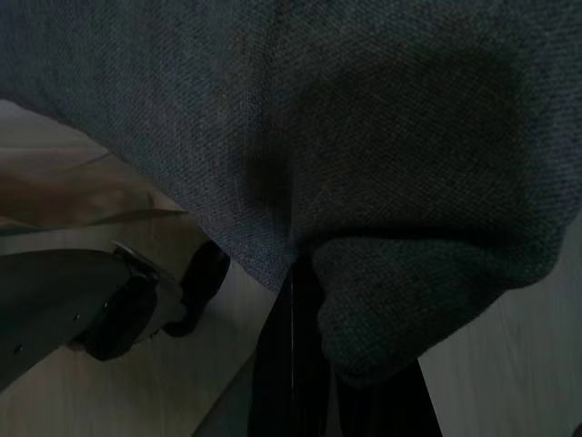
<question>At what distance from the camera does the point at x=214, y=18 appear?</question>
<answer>Approximately 0.069 metres.</answer>
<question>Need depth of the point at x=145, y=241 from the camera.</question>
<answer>Estimated at 0.638 metres.</answer>
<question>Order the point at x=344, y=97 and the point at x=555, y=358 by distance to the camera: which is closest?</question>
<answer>The point at x=344, y=97 is the nearer one.</answer>
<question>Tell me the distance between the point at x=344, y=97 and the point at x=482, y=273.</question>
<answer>0.036 metres</answer>
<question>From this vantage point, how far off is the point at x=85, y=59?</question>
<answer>It's 0.094 metres away.</answer>
